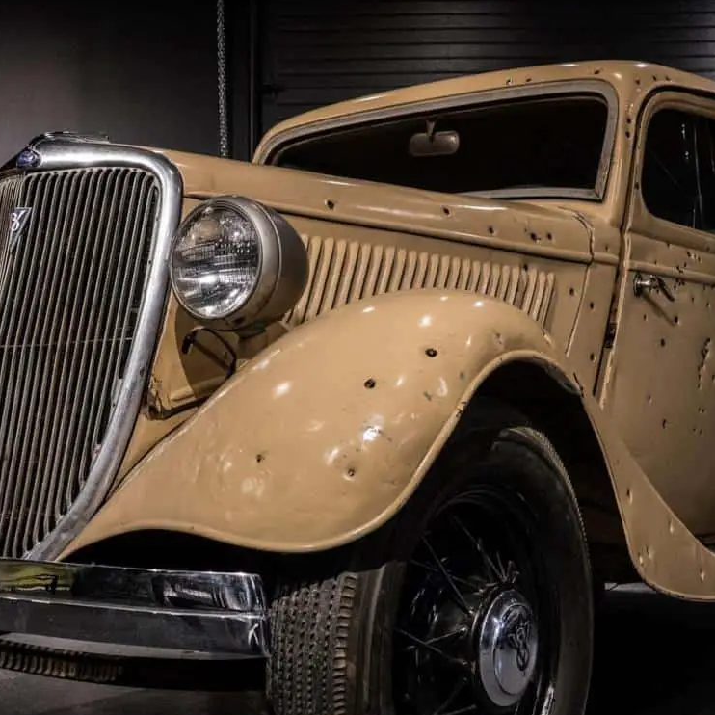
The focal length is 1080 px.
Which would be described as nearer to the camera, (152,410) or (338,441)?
(338,441)

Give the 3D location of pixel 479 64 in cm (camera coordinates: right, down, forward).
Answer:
(78, -188, 691)

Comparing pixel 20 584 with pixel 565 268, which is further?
pixel 565 268

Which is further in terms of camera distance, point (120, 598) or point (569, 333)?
point (569, 333)

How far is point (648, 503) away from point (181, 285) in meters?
1.06

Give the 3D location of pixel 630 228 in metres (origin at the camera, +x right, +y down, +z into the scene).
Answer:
(0.73, -0.34, 2.86)

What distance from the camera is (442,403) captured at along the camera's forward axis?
1.71m

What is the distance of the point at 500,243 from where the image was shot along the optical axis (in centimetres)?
254

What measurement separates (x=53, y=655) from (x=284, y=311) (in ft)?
2.46

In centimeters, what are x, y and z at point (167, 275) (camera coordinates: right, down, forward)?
(-35, -15, 197)

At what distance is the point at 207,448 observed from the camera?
1.75 metres

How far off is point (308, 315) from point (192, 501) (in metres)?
0.63

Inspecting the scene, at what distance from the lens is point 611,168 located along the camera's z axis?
113 inches

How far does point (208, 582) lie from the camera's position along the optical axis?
164 centimetres

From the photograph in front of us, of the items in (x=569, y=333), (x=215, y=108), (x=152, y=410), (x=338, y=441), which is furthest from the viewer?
(x=215, y=108)

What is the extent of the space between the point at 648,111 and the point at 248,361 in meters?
1.62

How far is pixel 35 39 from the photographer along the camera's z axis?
22.3 feet

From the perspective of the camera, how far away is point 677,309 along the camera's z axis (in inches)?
118

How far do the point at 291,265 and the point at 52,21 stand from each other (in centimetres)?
560

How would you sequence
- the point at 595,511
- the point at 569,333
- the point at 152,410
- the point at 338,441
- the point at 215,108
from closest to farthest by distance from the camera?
the point at 338,441
the point at 152,410
the point at 595,511
the point at 569,333
the point at 215,108

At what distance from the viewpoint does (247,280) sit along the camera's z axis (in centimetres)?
186

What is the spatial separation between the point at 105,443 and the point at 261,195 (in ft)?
1.94

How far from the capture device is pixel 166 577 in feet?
5.45
